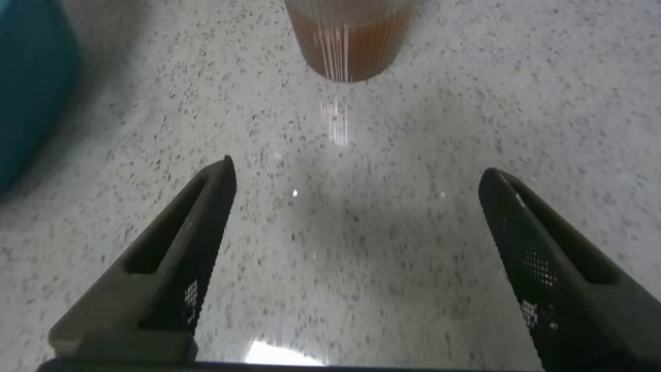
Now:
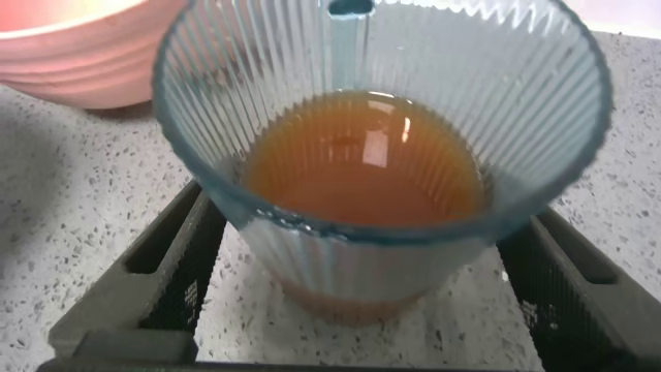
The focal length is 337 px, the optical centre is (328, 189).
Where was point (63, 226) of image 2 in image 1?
[157, 33]
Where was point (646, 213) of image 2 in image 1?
[556, 9]
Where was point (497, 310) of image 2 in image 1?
[438, 71]
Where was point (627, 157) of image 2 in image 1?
out of view
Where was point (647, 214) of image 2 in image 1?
[557, 10]
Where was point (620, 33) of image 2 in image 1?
out of view
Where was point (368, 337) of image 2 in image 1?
[357, 87]
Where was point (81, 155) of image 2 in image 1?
out of view
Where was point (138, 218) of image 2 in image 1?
[205, 25]
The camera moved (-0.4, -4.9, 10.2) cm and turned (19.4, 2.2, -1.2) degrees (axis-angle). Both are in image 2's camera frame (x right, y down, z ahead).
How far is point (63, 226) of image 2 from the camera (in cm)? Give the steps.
Same point in image 1: (157, 33)
Lens distortion: small
Without the rotation = (157, 33) rotated by (-19.4, -2.2, 1.2) degrees = (159, 152)
Parallax in x = 159 − 63 = 96 px
Pixels from centre = 159 − 328 = -169 px
Depth = (focal length × move right − pixels from centre × move ahead) / parallax = (337 × (-0.4) − (-169) × 10.2) / 96 = (-134.8 − (-1723.8)) / 96 = 1589 / 96 = 16.6 cm
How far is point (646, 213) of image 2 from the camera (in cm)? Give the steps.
Same point in image 1: (556, 9)
Lens distortion: small
Without the rotation = (556, 9) rotated by (-19.4, -2.2, 1.2) degrees = (517, 144)
Parallax in x = 517 − 646 = -129 px
Pixels from centre = 517 − 328 = 189 px
Depth = (focal length × move right − pixels from centre × move ahead) / parallax = (337 × (-0.4) − 189 × 10.2) / (-129) = (-134.8 − 1927.8) / (-129) = -2062.6 / (-129) = 16.0 cm
